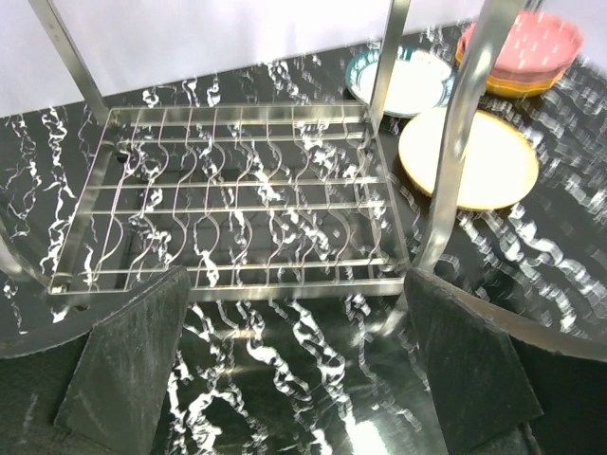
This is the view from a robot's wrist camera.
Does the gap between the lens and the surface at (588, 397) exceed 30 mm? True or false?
True
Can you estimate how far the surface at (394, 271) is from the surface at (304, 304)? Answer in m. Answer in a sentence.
Measured in 3D, the distance from the surface at (304, 304) to the surface at (394, 271) is 0.121 m.
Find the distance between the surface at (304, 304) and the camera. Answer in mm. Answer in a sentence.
The surface at (304, 304) lies at roughly 439 mm from the camera.
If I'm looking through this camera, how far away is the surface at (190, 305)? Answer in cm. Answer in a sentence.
The depth of the surface at (190, 305) is 43.5 cm.
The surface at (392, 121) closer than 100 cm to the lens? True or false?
True
